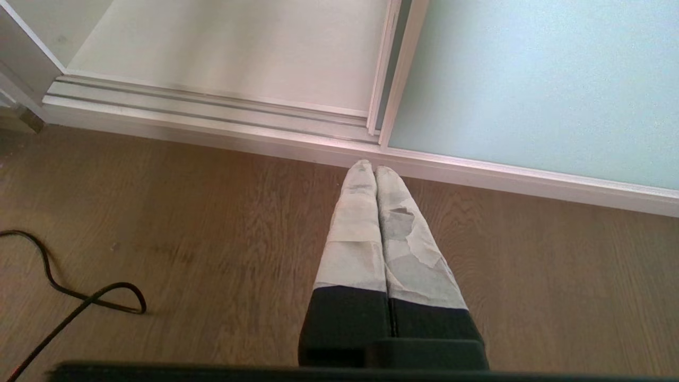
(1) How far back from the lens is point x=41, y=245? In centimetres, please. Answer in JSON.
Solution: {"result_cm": 62.2}
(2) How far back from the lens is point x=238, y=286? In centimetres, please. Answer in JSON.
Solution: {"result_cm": 61.8}
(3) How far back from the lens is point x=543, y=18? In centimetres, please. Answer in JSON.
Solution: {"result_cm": 41.7}
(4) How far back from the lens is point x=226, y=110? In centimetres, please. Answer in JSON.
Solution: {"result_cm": 71.0}
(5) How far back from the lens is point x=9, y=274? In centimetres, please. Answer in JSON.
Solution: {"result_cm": 59.6}
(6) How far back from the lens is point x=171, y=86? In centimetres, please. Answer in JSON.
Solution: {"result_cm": 72.6}
